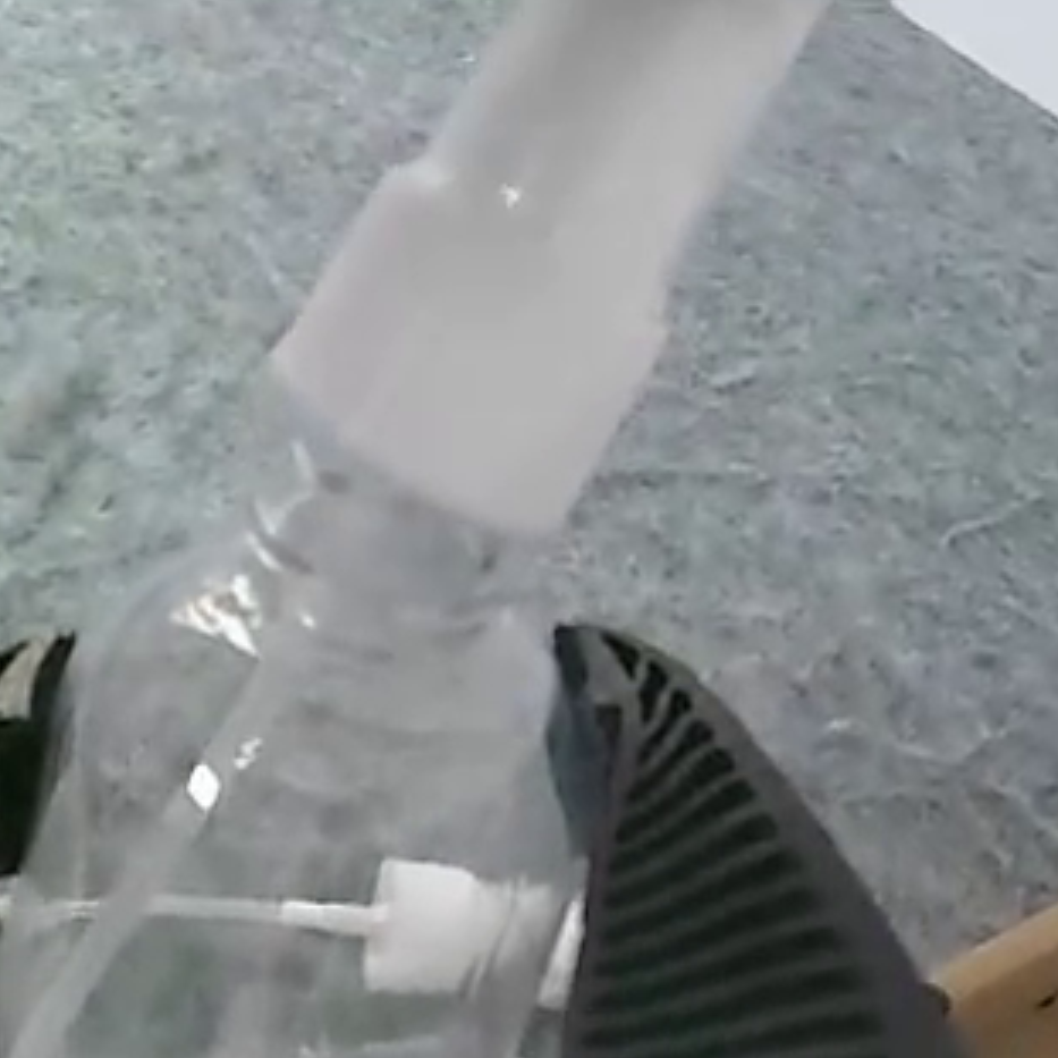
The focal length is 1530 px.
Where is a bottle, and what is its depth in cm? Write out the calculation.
Position in the image: (294, 893)
Endpoints: (47, 795), (574, 813)
Size in the image = sqrt((574 - 47)^2 + (813 - 795)^2) = 527 px
Real size: about 4.2 cm
Distance from the camera = focal length * real size / size in the image = 1530 * 4.2 / 527 = 12.2 cm
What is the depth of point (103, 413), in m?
0.294
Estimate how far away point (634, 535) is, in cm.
30.4
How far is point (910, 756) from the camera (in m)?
0.284
